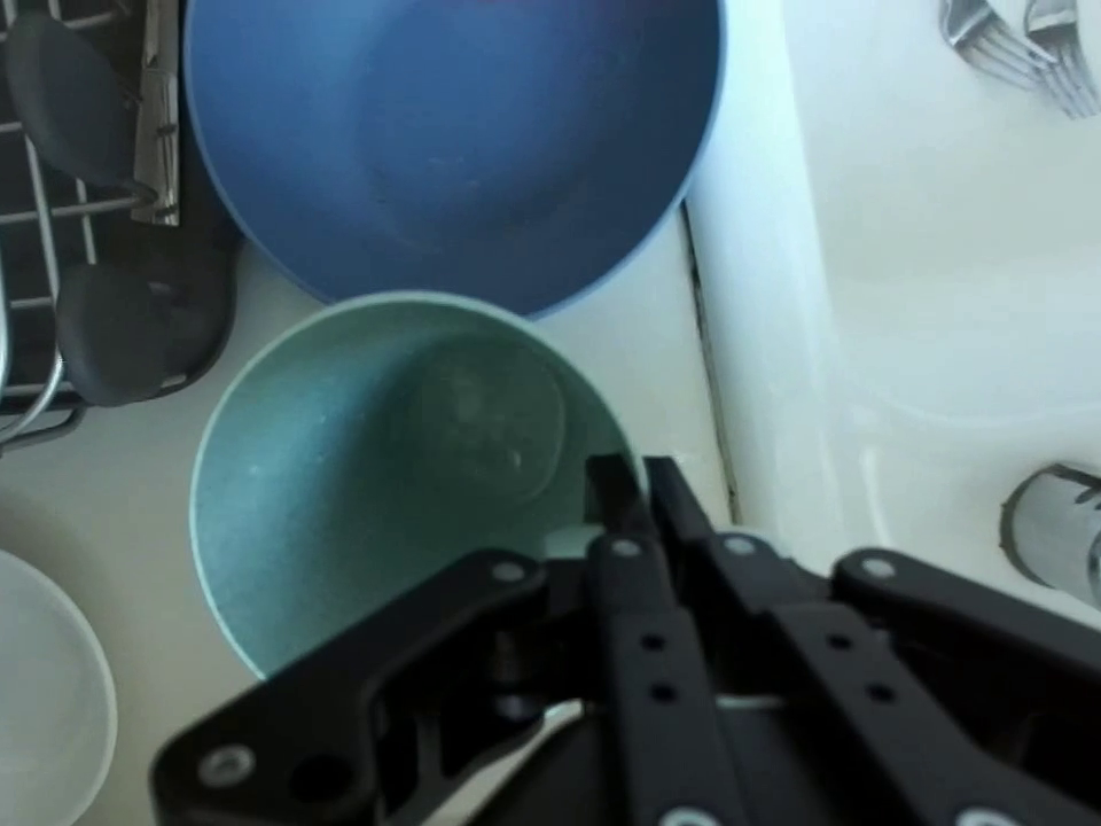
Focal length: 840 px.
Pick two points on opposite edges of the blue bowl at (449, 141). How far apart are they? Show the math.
Physical size ≈ 15.3 cm
Edges: (204, 157), (696, 157)
Apparent size = 696 - 204 = 492 px
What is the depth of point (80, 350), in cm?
21.3
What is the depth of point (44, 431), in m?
0.33
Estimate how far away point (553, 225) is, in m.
0.31
